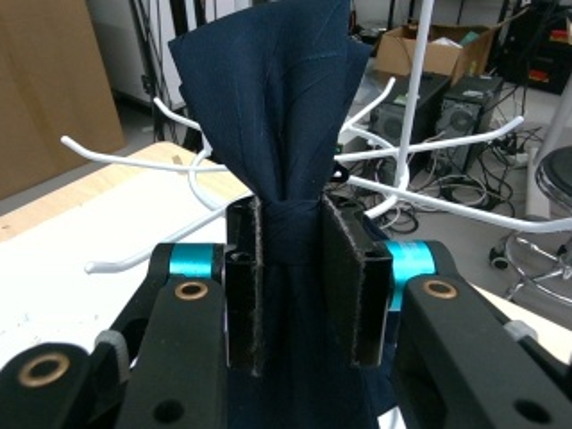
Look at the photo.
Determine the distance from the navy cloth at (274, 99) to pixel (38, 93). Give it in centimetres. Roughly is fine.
192 cm.

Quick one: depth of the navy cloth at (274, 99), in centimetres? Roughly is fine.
11 cm.

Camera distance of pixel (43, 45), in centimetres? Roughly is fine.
155 cm.

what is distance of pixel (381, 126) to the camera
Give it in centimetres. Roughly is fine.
153 cm.

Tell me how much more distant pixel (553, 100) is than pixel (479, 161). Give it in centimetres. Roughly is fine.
57 cm.

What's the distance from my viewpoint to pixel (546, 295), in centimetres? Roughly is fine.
116 cm.

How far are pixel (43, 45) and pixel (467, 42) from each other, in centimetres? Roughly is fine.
217 cm.

